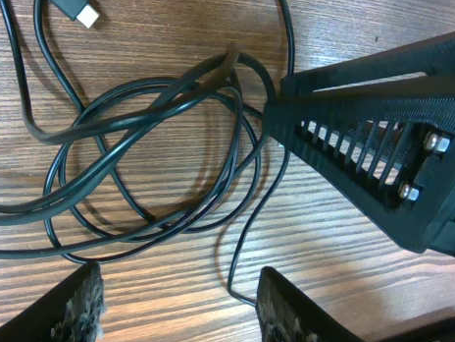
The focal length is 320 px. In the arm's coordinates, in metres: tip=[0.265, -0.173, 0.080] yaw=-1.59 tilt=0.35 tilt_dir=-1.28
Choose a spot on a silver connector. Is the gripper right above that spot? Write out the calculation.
Silver connector: at (88, 15)
Spot straight below the gripper: (128, 172)
Error right in the image ≈ -0.015 m
Error up in the image ≈ 0.078 m
Image right, in the arm's axes = (cos(yaw), sin(yaw)) = (cos(-1.59), sin(-1.59)) = (-0.019, -1.000)
Image up, in the arm's axes = (-sin(yaw), cos(yaw)) = (1.000, -0.019)
Move = error right × image right + error up × image up = -0.015 × (-0.019, -1.000) + 0.078 × (1.000, -0.019) = (0.078, 0.014) m
Target = tip + move = (0.265, -0.173) + (0.078, 0.014) = (0.343, -0.159) m
Length of the move = √(0.078² + 0.014²) = 0.079 m
Lined up (within 0.02 m)? 0.079 ≥ 0.02, so no
